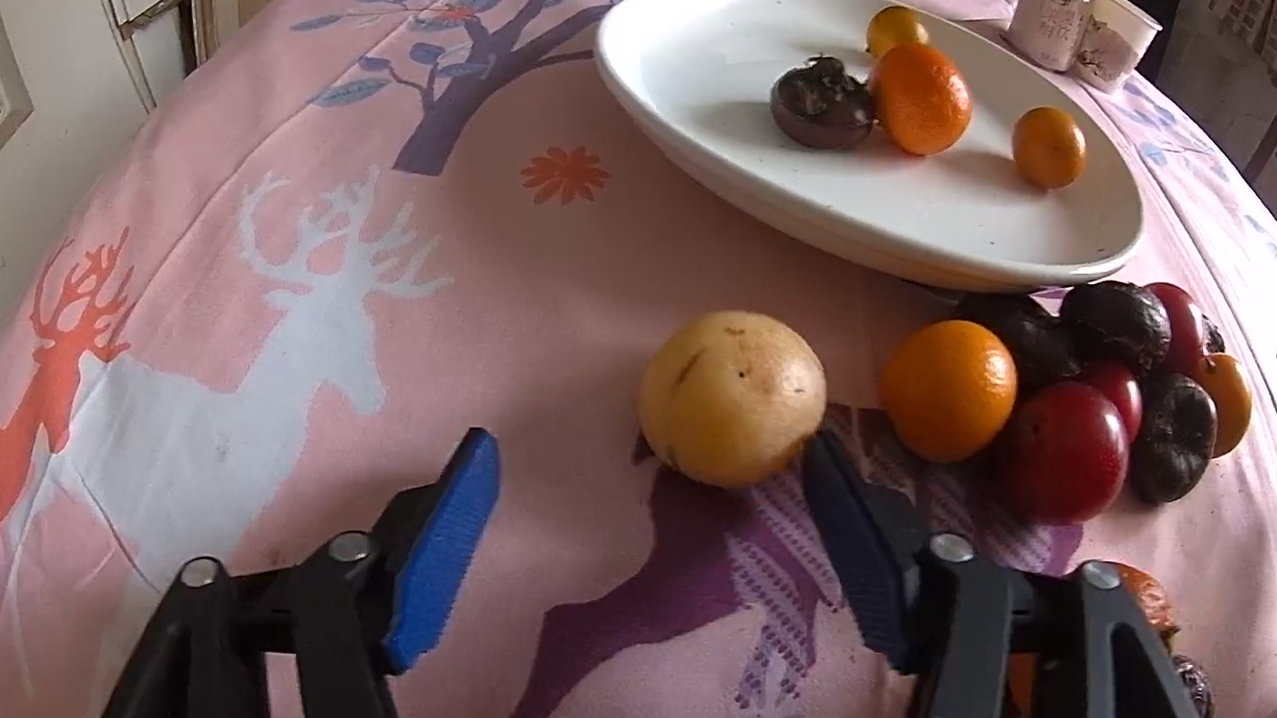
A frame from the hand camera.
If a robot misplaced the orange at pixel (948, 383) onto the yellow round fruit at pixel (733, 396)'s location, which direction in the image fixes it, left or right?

right

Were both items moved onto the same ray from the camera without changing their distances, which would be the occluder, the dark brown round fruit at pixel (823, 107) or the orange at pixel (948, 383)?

the orange

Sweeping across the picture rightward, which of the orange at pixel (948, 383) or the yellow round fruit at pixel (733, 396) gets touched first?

the yellow round fruit

